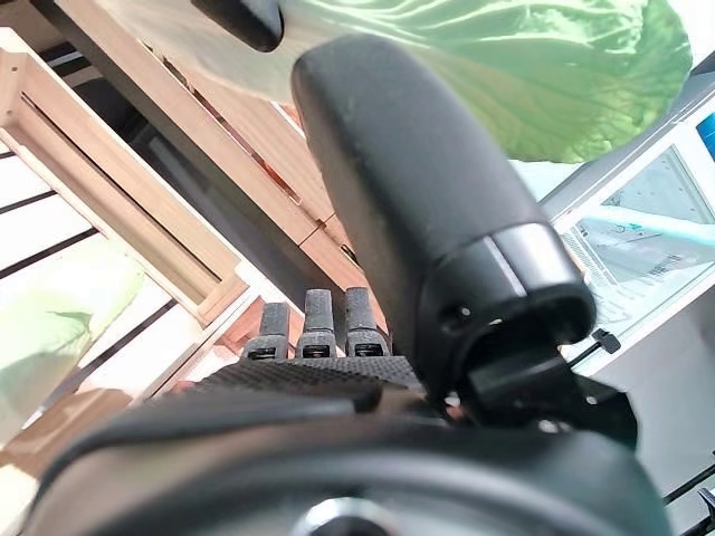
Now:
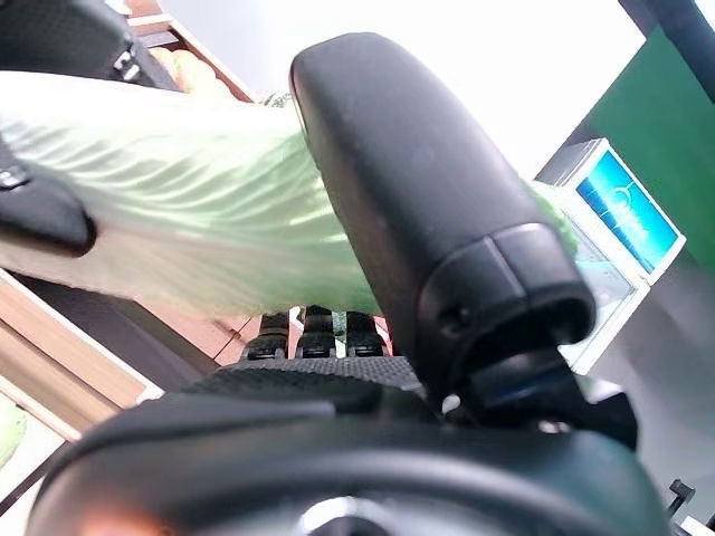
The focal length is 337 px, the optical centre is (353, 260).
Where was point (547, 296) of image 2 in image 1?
on the gripper
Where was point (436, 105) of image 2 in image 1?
moved
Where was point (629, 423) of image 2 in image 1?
on the gripper
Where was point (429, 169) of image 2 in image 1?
moved
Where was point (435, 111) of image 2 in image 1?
moved
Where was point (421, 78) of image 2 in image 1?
moved
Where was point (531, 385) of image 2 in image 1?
on the gripper
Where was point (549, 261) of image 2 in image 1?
on the gripper
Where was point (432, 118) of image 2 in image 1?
moved
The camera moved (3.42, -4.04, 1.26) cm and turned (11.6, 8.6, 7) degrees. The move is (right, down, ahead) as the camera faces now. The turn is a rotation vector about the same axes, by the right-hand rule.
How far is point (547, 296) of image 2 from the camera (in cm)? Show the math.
In image 1: it moves with the camera, so can't triangulate
Depth ≈ 5.2 cm
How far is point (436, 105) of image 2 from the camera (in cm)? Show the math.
In image 1: it moved, so can't triangulate
Depth ≈ 6.8 cm
